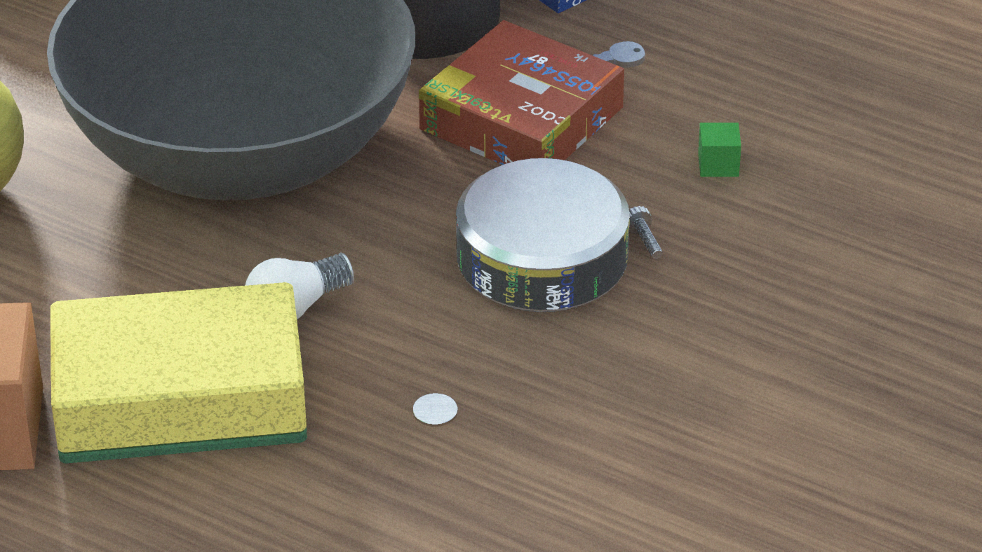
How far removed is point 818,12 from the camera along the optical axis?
1540mm

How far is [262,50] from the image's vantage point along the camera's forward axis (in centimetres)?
148.5

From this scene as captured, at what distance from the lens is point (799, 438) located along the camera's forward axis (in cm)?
127.9

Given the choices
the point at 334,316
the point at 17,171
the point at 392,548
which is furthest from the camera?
the point at 17,171

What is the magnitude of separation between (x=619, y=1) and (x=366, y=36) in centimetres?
16.7

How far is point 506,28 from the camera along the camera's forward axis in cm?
148.2

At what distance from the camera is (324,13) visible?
1476 millimetres

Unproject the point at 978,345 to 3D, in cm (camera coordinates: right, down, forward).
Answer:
(23.4, 3.3, 132.8)

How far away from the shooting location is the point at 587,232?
1.339m

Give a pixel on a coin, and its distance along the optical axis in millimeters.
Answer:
(435,410), 1291 millimeters

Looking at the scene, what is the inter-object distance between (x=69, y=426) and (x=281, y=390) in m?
0.097

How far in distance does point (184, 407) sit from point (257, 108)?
26.1cm

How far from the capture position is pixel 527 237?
1.336 m

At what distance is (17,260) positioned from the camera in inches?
54.24

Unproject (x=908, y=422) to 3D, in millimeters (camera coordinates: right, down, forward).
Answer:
(194, 68, 1287)

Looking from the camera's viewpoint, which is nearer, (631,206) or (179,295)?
(179,295)

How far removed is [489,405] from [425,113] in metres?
0.214

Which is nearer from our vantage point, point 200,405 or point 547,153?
point 200,405

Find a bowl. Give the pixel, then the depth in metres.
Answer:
(231, 87), 1.478 metres
